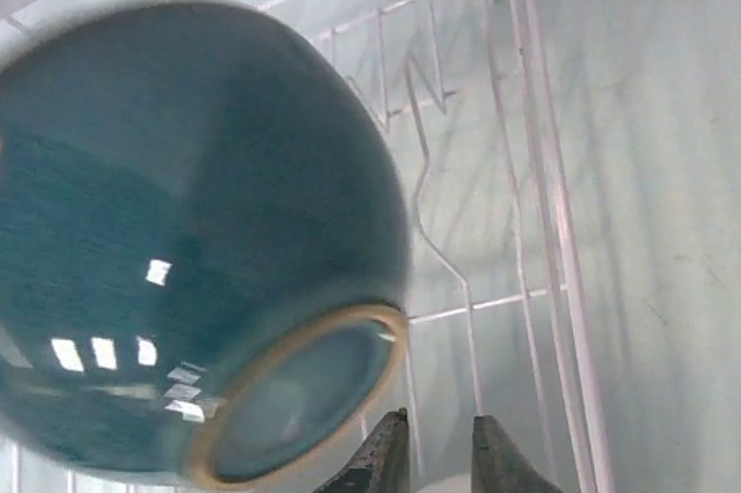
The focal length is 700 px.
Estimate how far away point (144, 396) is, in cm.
13.2
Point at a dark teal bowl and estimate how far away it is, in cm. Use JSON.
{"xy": [153, 283], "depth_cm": 12.7}
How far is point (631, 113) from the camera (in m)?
0.33
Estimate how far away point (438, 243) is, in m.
0.36
